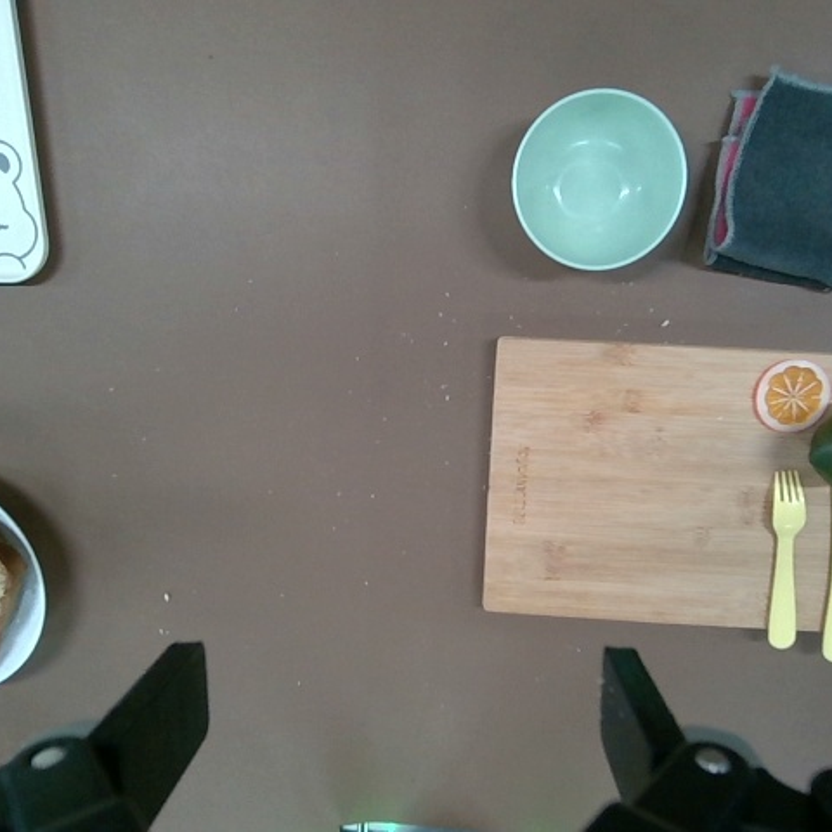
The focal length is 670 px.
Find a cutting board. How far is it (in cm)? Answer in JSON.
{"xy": [633, 463], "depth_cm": 54.3}
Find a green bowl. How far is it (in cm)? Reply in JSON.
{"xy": [598, 169], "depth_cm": 49.3}
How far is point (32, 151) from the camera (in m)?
0.53
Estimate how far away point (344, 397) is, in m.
0.56
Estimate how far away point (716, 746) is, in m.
0.11
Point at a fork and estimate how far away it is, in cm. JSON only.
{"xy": [787, 519], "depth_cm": 53.4}
